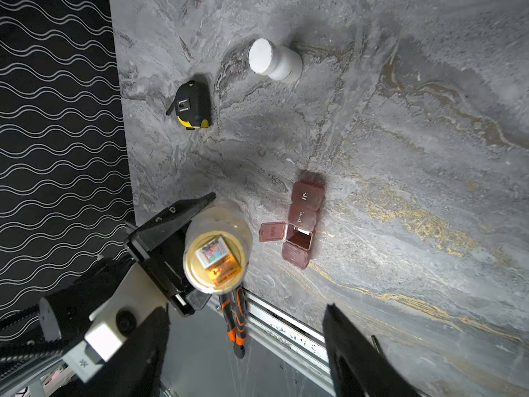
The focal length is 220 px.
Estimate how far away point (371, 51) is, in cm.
23.6
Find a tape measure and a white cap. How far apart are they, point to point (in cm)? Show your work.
Tape measure: pixel (191, 102), depth ≈ 38.2 cm
White cap: pixel (260, 54), depth ≈ 23.8 cm
Difference in the image plane ≈ 10.9 cm
Depth difference = 38.2 − 23.8 = 14.4 cm
Distance = √(difference in the image plane² + depth difference²) = √(10.9² + 14.4²) = 18.1 cm
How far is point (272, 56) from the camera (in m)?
0.23
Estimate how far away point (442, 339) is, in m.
0.24
